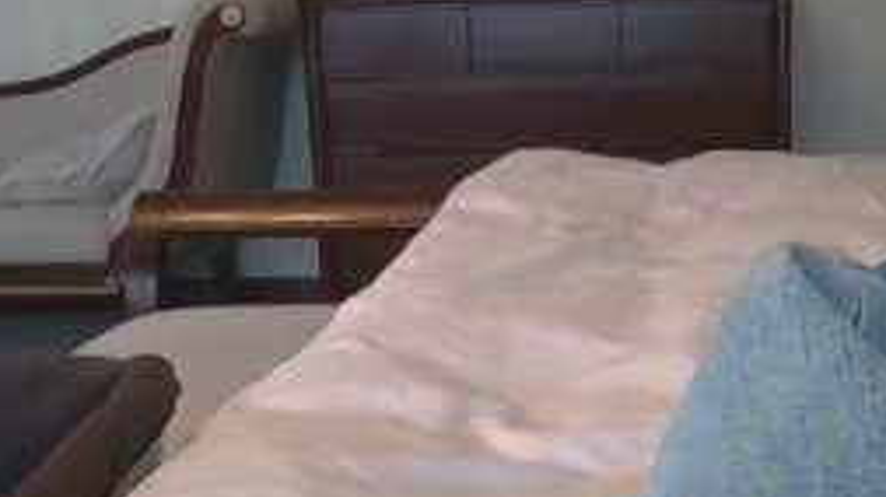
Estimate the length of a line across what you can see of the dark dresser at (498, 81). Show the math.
Real size: about 112.6 cm
Edges: (311, 88), (790, 71)
Size in the image = sqrt((790 - 311)^2 + (88 - 71)^2) = 479 px
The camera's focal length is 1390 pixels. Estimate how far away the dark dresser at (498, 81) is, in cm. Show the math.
Depth = focal length * real size / size in the image = 1390 * 112.6 / 479 = 326.8 cm
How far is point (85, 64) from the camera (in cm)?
363.5
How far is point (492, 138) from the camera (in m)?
3.285
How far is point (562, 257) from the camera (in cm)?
114.5
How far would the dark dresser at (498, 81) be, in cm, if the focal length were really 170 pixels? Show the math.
Depth = focal length * real size / size in the image = 170 * 112.6 / 479 = 40.0 cm
